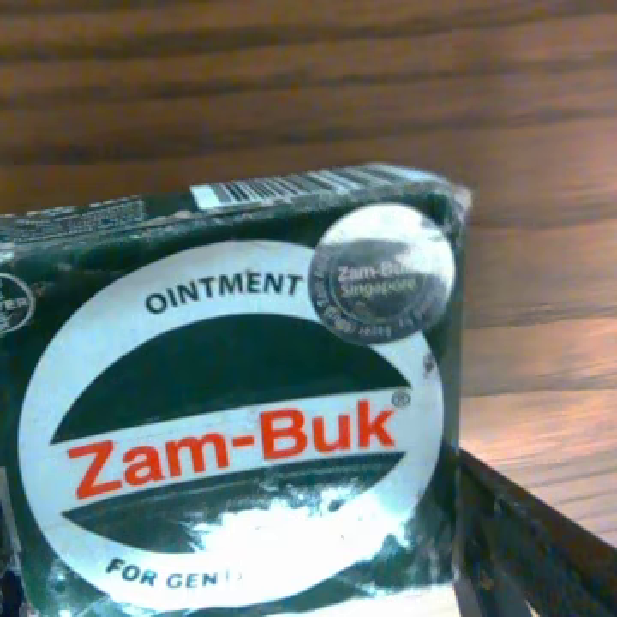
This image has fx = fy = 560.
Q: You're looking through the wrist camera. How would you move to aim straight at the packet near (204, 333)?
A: That's 0.002 m to the left and 0.040 m up.
